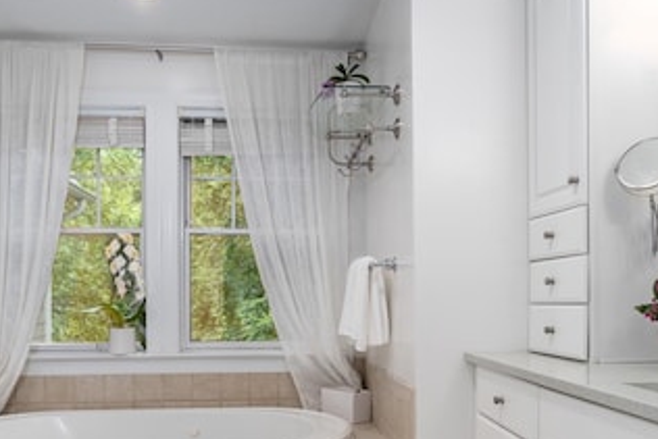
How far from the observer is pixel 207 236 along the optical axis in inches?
127

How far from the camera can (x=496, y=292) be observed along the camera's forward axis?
216cm

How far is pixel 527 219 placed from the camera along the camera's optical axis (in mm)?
2208

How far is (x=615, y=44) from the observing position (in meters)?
1.96

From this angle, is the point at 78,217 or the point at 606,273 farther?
the point at 78,217

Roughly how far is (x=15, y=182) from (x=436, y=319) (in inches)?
86.4

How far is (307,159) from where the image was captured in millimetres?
3095

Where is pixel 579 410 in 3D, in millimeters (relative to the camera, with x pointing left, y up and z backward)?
(-578, -446, -1366)

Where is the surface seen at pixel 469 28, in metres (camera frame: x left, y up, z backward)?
(-0.49, 0.66, -2.26)

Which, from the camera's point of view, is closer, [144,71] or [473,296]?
[473,296]

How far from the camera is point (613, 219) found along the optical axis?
1889 mm

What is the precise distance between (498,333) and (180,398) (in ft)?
5.62

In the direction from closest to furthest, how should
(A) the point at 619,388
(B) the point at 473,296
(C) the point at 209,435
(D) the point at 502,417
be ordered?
(A) the point at 619,388 < (D) the point at 502,417 < (B) the point at 473,296 < (C) the point at 209,435

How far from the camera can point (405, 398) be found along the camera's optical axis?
7.26 feet

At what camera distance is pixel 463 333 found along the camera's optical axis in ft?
6.97

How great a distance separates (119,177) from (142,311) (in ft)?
2.36

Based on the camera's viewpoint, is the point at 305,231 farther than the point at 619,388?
Yes

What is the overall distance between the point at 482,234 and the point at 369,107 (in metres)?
0.82

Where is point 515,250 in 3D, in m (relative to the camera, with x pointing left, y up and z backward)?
(-0.67, -0.12, -2.19)

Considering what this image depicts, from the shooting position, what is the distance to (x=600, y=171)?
190 cm

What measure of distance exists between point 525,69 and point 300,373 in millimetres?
1676

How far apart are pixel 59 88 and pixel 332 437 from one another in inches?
85.6

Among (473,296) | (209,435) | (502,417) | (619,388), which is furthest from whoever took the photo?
(209,435)
